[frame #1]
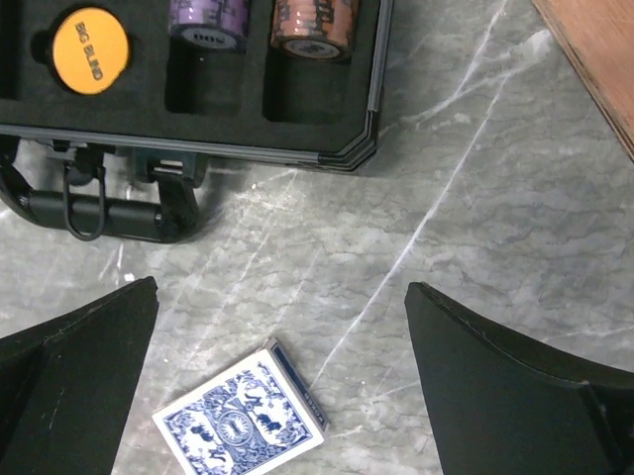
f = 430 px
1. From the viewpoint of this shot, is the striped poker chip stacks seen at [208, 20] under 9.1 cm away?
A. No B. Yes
A
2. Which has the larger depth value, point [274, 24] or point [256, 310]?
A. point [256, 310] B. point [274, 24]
A
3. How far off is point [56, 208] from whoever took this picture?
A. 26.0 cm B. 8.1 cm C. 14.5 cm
A
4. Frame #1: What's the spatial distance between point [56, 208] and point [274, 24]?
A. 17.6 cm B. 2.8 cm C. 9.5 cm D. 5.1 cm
A
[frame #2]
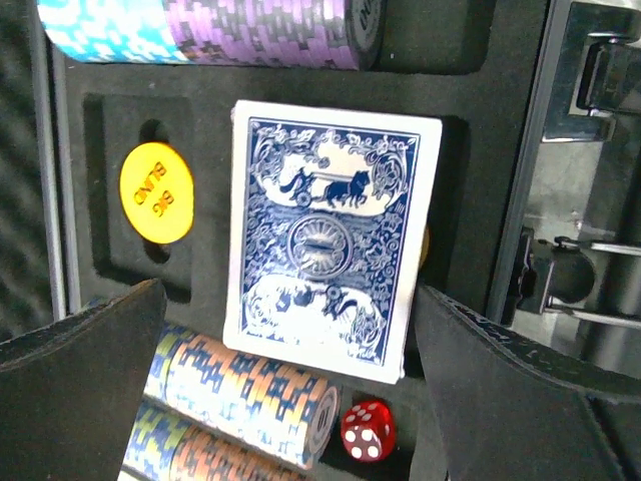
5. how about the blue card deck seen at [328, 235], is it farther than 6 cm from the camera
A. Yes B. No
A
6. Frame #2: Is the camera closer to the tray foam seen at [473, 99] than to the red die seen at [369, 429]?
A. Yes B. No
A
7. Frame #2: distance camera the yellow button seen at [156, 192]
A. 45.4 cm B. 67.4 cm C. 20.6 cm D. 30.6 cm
C
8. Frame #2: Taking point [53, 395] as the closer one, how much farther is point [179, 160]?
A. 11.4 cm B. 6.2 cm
A
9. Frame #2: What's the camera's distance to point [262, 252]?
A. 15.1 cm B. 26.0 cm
A
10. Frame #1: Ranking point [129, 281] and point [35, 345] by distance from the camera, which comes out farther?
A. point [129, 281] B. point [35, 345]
A
